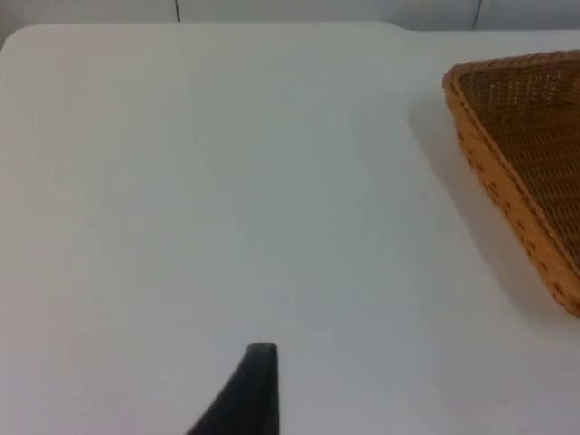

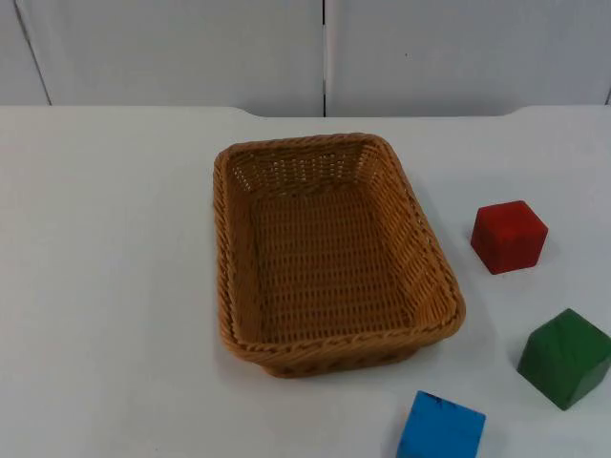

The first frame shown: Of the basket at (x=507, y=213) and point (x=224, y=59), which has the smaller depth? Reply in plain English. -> From the camera's viewpoint, the closer of the basket at (x=507, y=213) and point (x=224, y=59) is the basket at (x=507, y=213).
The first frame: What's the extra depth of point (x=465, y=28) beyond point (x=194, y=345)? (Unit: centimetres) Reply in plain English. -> The offset in depth of point (x=465, y=28) relative to point (x=194, y=345) is 33.2 centimeters.
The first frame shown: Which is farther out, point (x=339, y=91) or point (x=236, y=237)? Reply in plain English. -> Of point (x=339, y=91) and point (x=236, y=237), the camera is farther from point (x=339, y=91).
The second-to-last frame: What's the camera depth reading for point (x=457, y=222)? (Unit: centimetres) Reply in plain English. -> In camera coordinates, point (x=457, y=222) has a depth of 52.4 centimeters.
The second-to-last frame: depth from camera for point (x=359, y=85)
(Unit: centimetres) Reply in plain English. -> The z-distance from the camera to point (x=359, y=85) is 65.6 centimeters.
